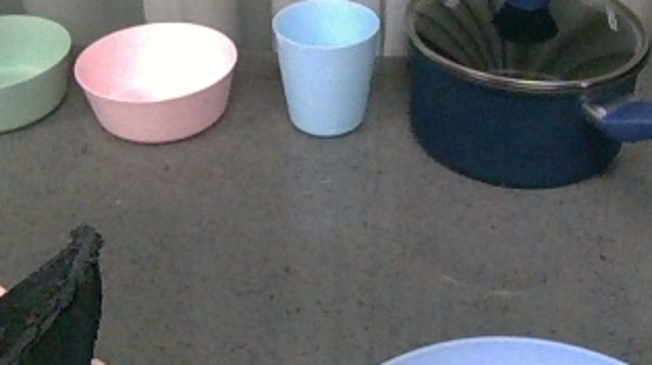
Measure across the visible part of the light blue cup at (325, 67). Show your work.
True size ≈ 6.3 cm
Opposite edges: (281, 67), (372, 67)
Apparent size = 372 − 281 = 91 px
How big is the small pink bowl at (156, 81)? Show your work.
True size ≈ 11.3 cm
Opposite edges: (77, 82), (231, 82)
Apparent size = 231 − 77 = 154 px
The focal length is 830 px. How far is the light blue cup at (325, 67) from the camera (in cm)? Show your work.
Depth = focal length × true size ÷ apparent size = 830 × 6.3 ÷ 91 = 57.5 cm
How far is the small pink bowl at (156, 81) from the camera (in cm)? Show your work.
Depth = focal length × true size ÷ apparent size = 830 × 11.3 ÷ 154 = 60.9 cm
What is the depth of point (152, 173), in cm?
55.8
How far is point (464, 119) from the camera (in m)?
0.54
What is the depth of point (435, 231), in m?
0.51
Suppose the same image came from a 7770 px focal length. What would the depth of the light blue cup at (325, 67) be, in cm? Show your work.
Depth = focal length × true size ÷ apparent size = 7770 × 6.3 ÷ 91 = 537.9 cm
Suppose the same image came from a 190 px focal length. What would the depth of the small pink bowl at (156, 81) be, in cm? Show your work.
Depth = focal length × true size ÷ apparent size = 190 × 11.3 ÷ 154 = 13.9 cm
